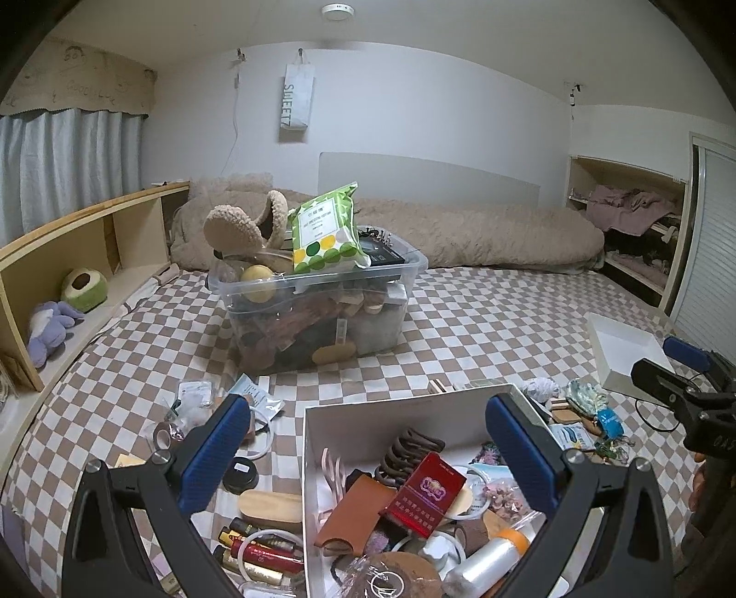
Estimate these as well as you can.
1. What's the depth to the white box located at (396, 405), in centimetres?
Approximately 30.6 centimetres
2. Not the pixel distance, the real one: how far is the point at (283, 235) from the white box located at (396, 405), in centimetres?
Approximately 31.0 centimetres
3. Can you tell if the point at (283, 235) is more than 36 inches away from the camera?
No
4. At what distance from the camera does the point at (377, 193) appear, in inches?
Approximately 46.2 inches
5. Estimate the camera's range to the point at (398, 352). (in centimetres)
Approximately 58.3 centimetres
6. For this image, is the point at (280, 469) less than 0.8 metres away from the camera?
Yes
